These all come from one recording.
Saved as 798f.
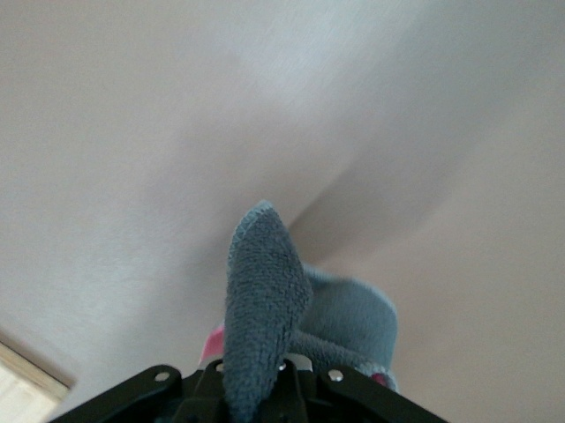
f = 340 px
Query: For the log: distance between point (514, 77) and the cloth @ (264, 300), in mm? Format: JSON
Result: {"result_mm": 238}
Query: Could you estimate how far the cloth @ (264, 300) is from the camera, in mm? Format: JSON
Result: {"result_mm": 117}
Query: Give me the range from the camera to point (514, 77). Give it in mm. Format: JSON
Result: {"result_mm": 234}
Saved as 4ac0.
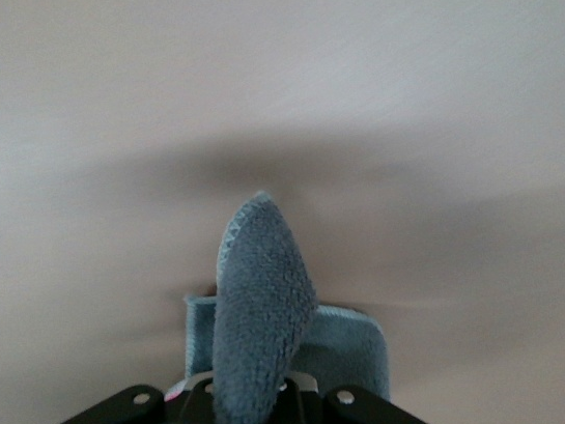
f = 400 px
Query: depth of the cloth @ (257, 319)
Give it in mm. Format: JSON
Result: {"result_mm": 115}
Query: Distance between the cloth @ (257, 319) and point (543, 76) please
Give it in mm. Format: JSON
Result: {"result_mm": 181}
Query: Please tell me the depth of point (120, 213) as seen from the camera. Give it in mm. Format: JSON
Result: {"result_mm": 225}
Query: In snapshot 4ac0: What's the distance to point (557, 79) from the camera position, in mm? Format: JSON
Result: {"result_mm": 190}
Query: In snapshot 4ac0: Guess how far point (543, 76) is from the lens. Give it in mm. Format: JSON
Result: {"result_mm": 190}
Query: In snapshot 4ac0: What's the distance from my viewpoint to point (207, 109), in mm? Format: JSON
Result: {"result_mm": 209}
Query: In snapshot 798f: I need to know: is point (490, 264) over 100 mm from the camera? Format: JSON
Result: {"result": true}
